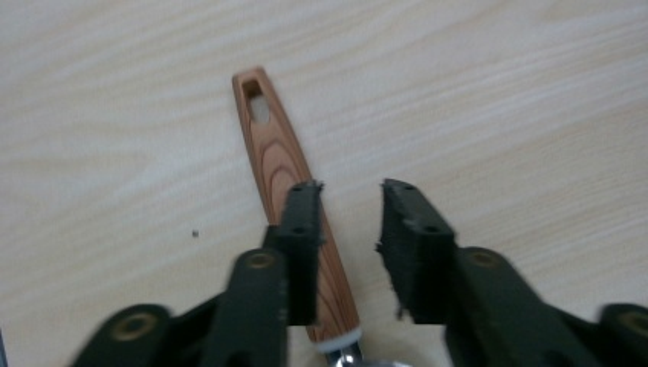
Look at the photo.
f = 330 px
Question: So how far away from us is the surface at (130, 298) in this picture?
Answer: 15 cm

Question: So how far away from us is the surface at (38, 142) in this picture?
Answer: 15 cm

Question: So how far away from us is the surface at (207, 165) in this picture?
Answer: 15 cm

